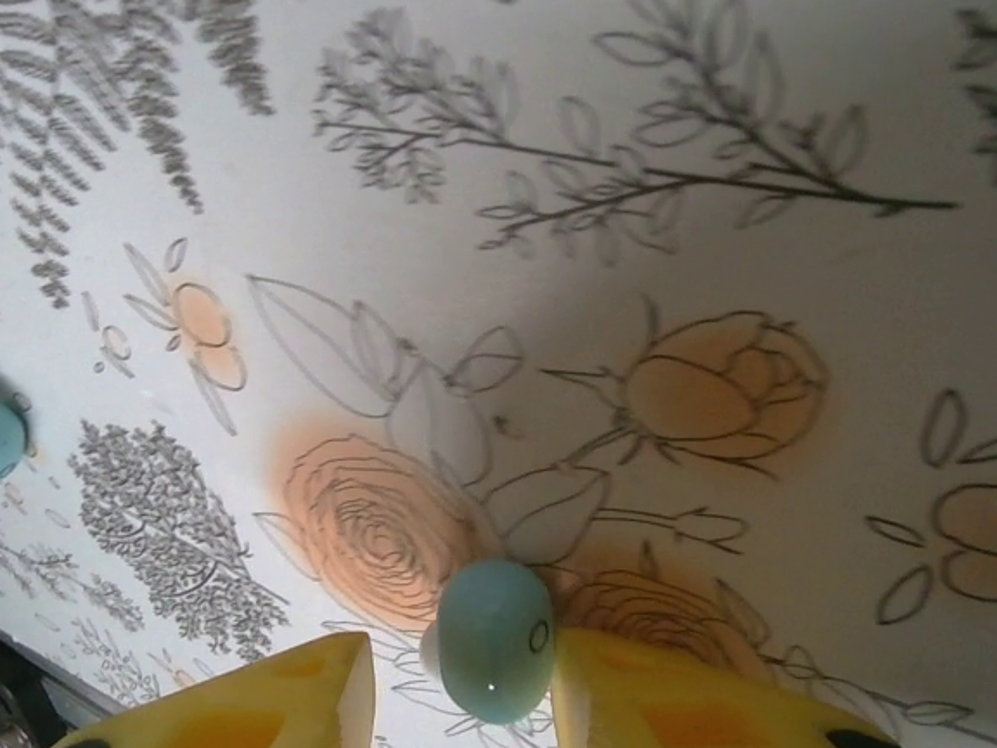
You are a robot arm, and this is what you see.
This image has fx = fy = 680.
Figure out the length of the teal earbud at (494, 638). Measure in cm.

approx. 2.2 cm

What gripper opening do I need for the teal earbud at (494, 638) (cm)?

approx. 1.6 cm

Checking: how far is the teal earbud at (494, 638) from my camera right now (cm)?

approx. 8.6 cm

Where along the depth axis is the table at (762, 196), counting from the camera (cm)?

approx. 5.7 cm

